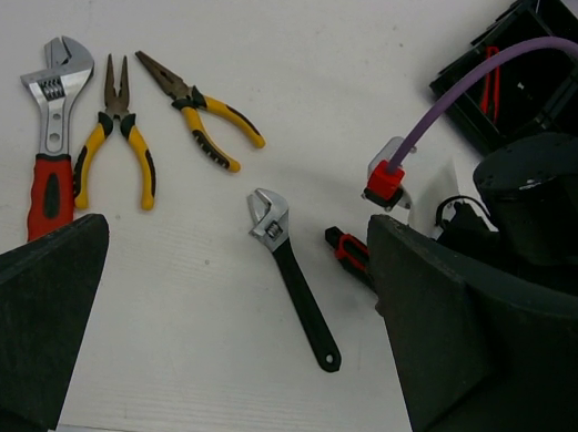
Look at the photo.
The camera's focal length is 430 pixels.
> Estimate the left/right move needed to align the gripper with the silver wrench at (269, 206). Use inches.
Right 0.8 inches
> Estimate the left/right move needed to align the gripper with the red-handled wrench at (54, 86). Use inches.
Left 7.1 inches
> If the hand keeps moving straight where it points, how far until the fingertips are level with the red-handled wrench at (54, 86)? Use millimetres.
Roughly 237 millimetres
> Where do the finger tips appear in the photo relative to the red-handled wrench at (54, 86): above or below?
Below
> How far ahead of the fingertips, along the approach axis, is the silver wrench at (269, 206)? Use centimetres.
Roughly 17.1 centimetres
